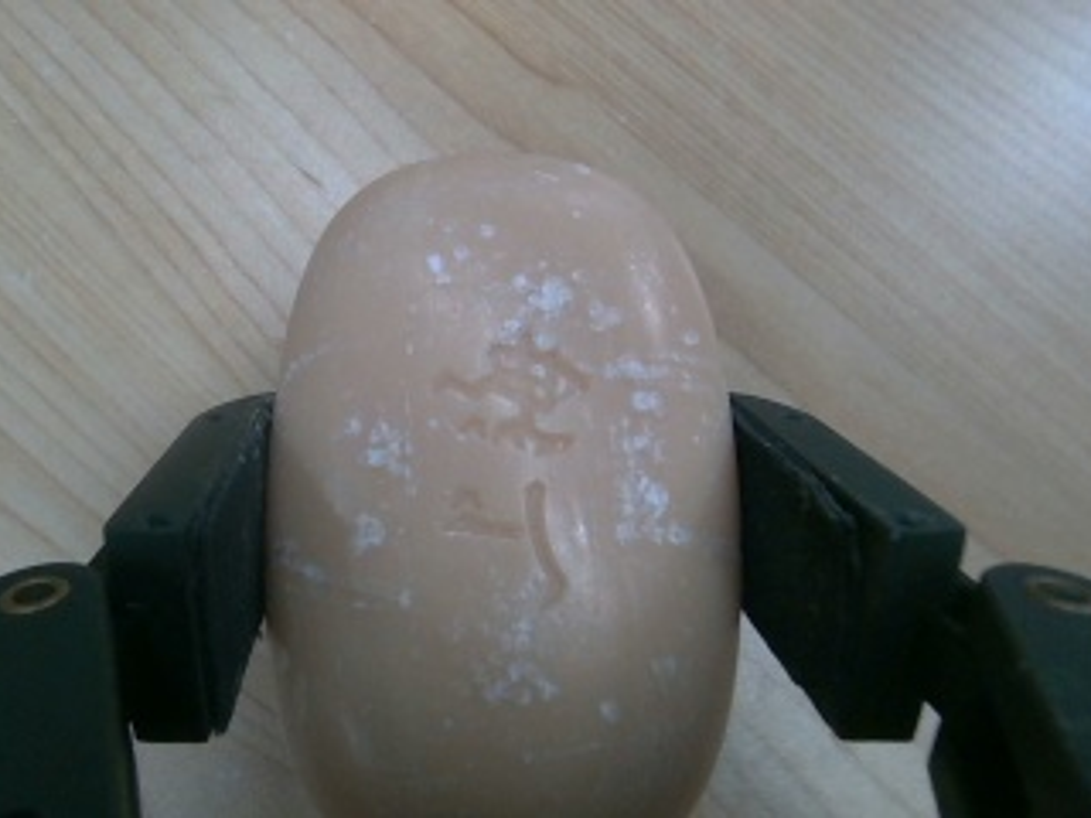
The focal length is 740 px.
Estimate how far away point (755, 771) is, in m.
0.11
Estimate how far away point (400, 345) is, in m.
0.08
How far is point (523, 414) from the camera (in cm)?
7.7
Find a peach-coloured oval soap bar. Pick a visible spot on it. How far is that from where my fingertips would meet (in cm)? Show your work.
Where the fingertips would meet: at (497, 451), depth ≈ 11.2 cm
Peach-coloured oval soap bar: at (506, 560), depth ≈ 7.4 cm
Forward = object depth - fingertip depth = 7.4 - 11.2 = -3.8 cm
Right of the fingertips ≈ -0.2 cm
Down from the fingertips ≈ 0.9 cm
Straight-line distance = sqrt(forward^2 + right^2 + down^2) = sqrt((-3.8)^2 + (-0.2)^2 + 0.9^2) = 3.9 cm
